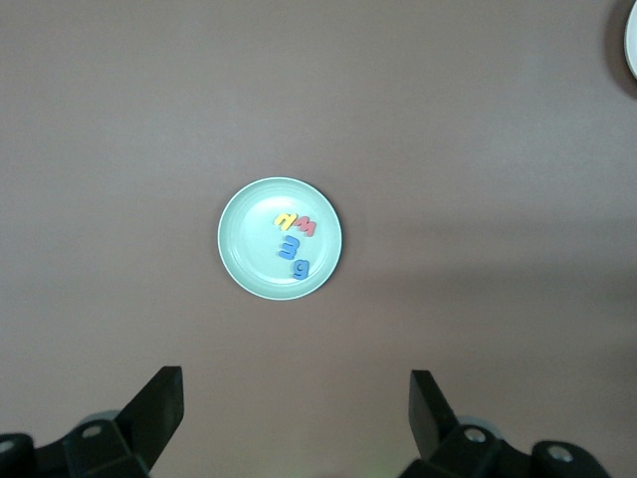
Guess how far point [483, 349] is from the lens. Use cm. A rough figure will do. 66 centimetres
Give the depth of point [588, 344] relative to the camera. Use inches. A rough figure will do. 26 inches
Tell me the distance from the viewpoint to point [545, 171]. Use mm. 611 millimetres
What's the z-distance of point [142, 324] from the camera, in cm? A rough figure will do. 67 centimetres
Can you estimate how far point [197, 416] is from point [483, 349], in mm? 522 millimetres
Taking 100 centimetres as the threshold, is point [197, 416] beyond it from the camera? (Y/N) N
